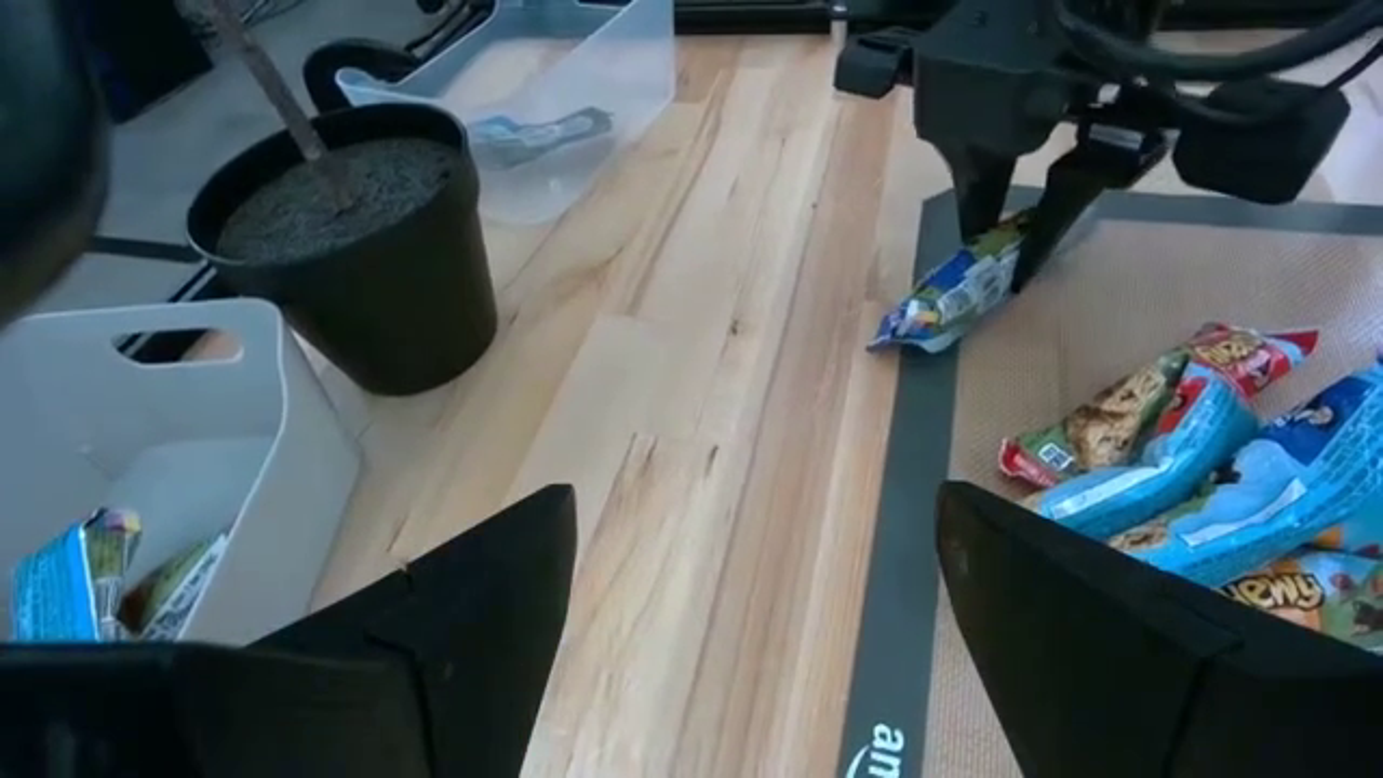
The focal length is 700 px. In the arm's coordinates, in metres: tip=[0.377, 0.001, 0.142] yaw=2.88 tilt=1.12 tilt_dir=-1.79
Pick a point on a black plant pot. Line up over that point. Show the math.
Black plant pot: at (385, 299)
Going straight down, the gripper lands: below the image
Error right in the image: about -0.146 m
Error up in the image: about 0.165 m
Image right, in the arm's axes = (cos(yaw), sin(yaw)) = (cos(2.88), sin(2.88)) = (-0.966, 0.259)
Image up, in the arm's axes = (-sin(yaw), cos(yaw)) = (-0.259, -0.966)
Move = error right * image right + error up * image up = -0.146 * (-0.966, 0.259) + 0.165 * (-0.259, -0.966) = (0.098, -0.197) m
Goal = tip + move = (0.377, 0.001) + (0.098, -0.197) = (0.475, -0.196) m
Length of the move = sqrt(0.098^2 + (-0.197)^2) = 0.220 m
Lined up before moving (within 0.02 m)? 0.220 >= 0.02, so no
